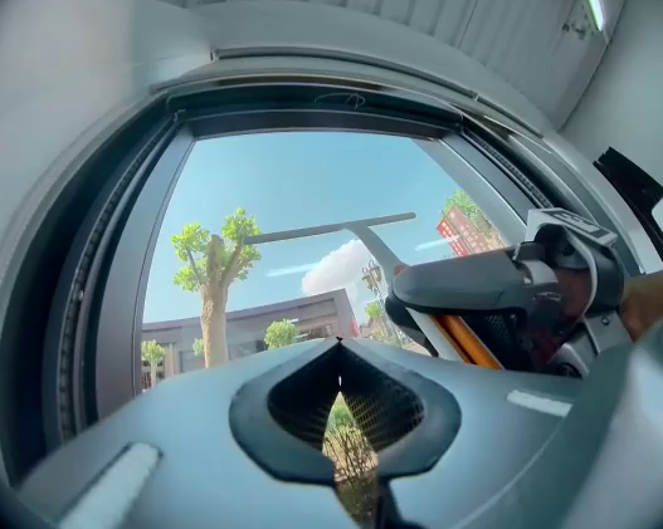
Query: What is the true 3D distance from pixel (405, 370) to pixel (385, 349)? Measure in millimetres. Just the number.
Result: 18
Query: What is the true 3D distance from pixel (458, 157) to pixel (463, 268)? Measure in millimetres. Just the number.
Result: 578
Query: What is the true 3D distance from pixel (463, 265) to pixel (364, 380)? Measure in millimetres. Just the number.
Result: 80
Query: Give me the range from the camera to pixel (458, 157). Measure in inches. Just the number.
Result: 17.8
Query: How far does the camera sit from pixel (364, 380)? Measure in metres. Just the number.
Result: 0.085
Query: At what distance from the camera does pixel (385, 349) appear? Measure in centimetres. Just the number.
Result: 8.9
